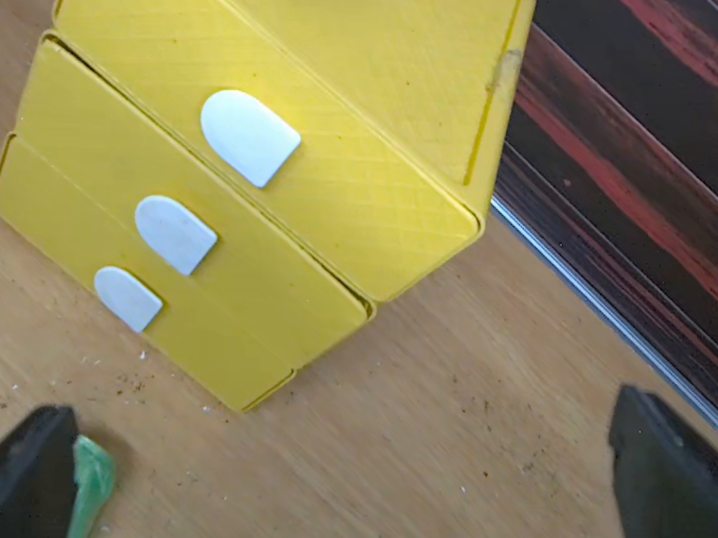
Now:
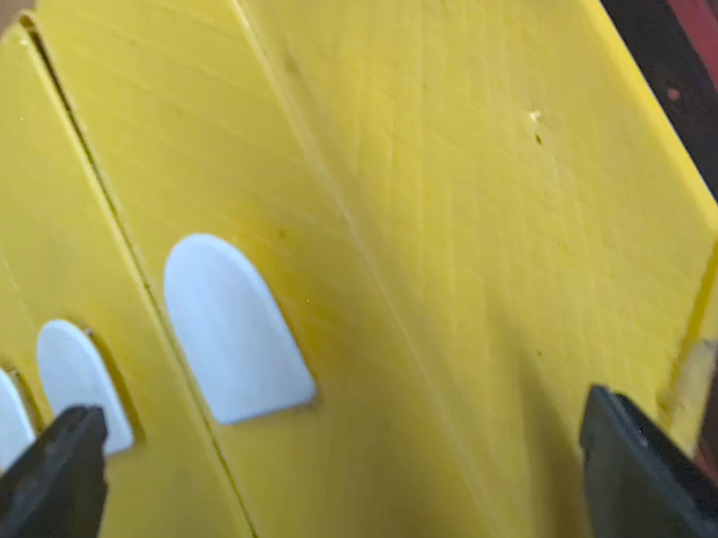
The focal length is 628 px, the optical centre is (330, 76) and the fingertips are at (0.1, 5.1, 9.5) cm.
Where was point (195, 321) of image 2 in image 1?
[229, 141]
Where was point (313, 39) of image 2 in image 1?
out of view
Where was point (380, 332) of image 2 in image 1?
[316, 95]
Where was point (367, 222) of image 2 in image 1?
[296, 48]
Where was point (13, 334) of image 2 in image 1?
[111, 242]
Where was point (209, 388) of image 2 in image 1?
[250, 173]
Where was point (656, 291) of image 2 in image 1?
[476, 35]
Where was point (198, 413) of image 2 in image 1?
[245, 198]
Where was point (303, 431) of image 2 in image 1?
[300, 165]
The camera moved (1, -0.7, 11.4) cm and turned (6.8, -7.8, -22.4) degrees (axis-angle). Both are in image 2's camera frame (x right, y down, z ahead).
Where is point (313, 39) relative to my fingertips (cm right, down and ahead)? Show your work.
Same point in image 1: out of view, so can't triangulate
Estimated depth ≈ 14.2 cm
Right of the camera = (x - centre x) · depth / focal length = (313 - 330) · 14.2 / 628 = -0.4 cm
Down from the camera = (y - centre y) · depth / focal length = (39 - 76) · 14.2 / 628 = -0.8 cm
Offset = (right, down, depth) - fingertips = (-0.4, -0.8, 14.2) - (0.1, 5.1, 9.5) = (-0.5, -5.9, 4.7) cm
Between the fingers? no
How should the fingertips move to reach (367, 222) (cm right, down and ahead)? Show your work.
Same point in image 1: (296, 48)
Lens distortion: small, but non-square pixels can throw off triangulation
Estimated depth ≈ 12.2 cm
Right of the camera ≈ 0.7 cm
Down from the camera ≈ 2.6 cm
Offset = (right, down, depth) - fingertips = (0.7, 2.6, 12.2) - (0.1, 5.1, 9.5) = (0.6, -2.5, 2.7) cm
Between the fingers? no
